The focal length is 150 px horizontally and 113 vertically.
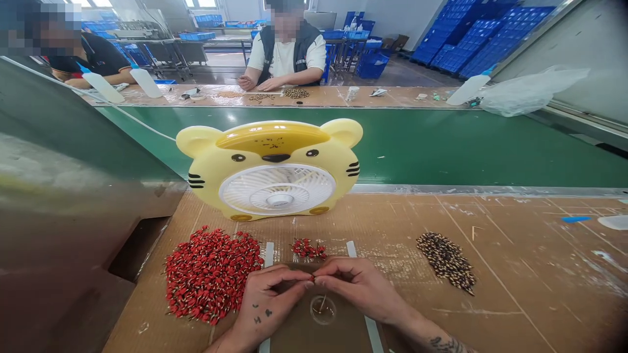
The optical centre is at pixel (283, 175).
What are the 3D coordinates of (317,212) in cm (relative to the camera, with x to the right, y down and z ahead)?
(7.4, 10.8, 33.7)

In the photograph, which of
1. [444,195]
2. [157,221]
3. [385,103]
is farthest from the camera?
[385,103]

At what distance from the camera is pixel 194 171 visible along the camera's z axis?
0.18 metres

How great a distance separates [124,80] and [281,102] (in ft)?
3.34

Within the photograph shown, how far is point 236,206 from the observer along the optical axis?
0.27m

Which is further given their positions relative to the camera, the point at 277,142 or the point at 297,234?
the point at 297,234

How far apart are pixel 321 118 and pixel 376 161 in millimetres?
1205

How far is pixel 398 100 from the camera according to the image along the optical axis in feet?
2.76

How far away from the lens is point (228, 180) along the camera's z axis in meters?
0.21

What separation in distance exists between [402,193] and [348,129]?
0.38 metres

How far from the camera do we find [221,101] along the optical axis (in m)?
0.83

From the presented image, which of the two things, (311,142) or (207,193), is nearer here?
(311,142)

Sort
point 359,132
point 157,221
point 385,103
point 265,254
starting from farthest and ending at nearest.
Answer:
point 385,103
point 157,221
point 265,254
point 359,132

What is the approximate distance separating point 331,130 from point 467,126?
4.695 ft

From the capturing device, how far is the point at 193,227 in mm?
354

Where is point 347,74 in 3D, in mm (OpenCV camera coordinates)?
(1281, -2696, 3080)

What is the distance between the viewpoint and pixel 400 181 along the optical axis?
196.7 centimetres

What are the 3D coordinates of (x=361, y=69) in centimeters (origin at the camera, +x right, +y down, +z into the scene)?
(153.3, -278.8, 304.3)

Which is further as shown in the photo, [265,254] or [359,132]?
[265,254]

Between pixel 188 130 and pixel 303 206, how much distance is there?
0.23 m

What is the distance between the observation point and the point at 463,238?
343 millimetres

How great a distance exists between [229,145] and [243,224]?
28.5cm

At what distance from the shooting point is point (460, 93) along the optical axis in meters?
0.78
